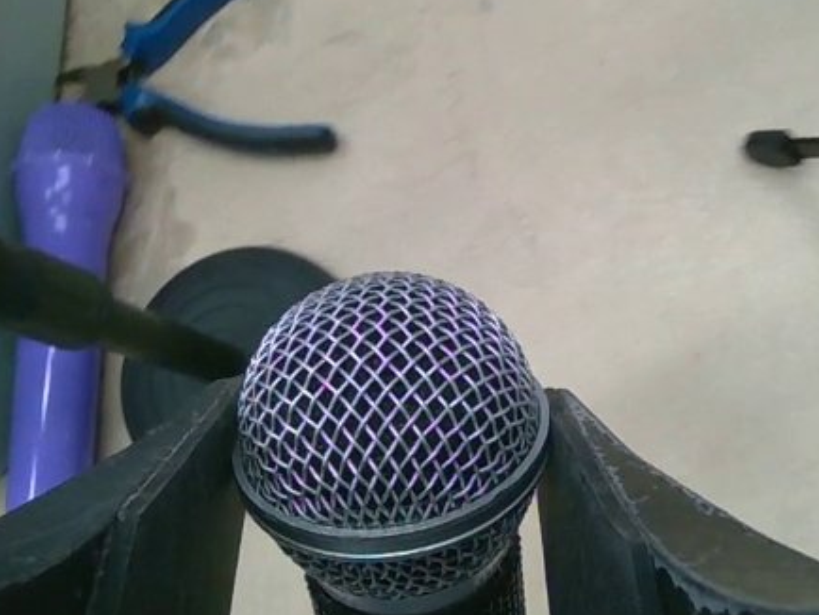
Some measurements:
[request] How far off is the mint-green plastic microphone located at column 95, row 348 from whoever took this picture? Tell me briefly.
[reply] I don't see a mint-green plastic microphone.
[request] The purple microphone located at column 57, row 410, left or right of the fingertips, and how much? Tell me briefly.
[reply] Close to 0.149m to the left.
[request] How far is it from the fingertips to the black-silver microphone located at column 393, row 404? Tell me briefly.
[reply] About 0.029m straight-line.
